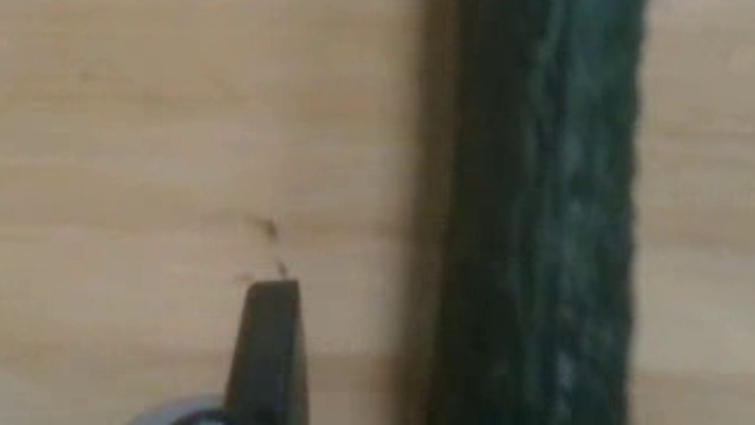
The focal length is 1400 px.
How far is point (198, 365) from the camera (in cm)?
27.3
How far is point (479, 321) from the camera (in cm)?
25.5
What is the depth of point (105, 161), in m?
0.29
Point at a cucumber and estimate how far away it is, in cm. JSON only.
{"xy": [526, 407], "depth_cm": 24.5}
